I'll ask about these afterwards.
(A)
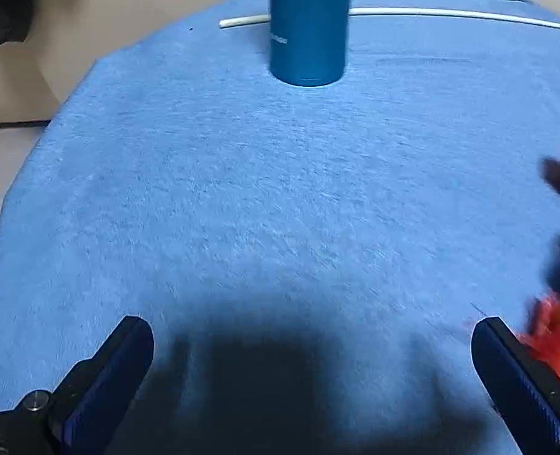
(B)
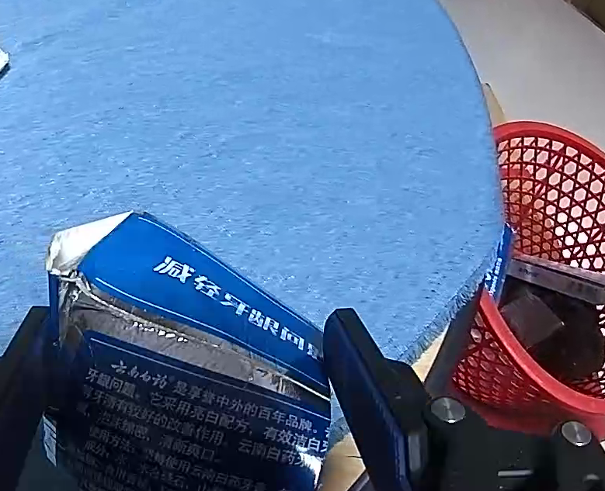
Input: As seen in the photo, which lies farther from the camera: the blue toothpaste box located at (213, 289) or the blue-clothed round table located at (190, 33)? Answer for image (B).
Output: blue-clothed round table
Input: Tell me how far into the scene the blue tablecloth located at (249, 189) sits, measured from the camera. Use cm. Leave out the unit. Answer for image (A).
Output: 20.3
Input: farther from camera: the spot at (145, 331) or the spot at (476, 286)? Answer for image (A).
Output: spot at (476, 286)
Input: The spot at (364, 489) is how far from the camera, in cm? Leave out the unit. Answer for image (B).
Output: 16.9
